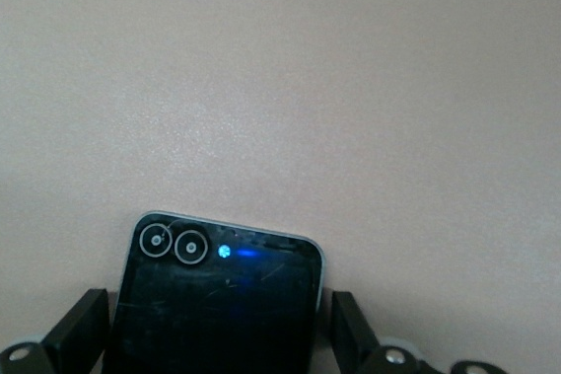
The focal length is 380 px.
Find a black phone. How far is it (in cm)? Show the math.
Location: (218, 303)
Edge pixels: (118, 302), (313, 334)
Size in the image = sqrt((313 - 118)^2 + (334 - 302)^2) = 198 px
Physical size: about 7.5 cm
Depth = focal length * physical size / size in the image = 380 * 7.5 / 198 = 14.4 cm
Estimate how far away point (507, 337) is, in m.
0.144
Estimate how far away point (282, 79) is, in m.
0.167
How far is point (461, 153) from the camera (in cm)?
15.7
